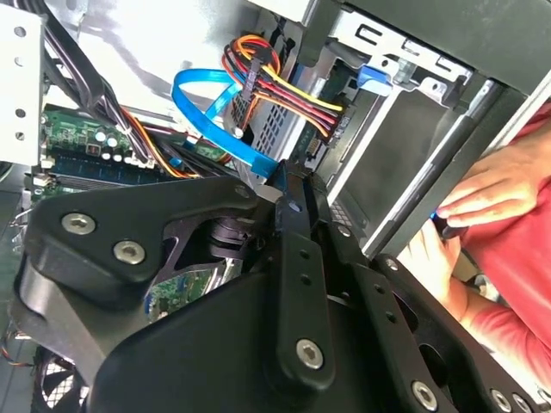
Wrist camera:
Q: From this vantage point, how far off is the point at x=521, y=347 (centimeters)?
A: 66.0
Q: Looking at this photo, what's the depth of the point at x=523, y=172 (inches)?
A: 17.0
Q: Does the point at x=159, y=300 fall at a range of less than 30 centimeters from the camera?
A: No.
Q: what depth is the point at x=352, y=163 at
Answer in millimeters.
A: 201
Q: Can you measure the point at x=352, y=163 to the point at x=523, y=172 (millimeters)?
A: 358
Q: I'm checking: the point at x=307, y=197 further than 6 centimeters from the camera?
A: Yes.
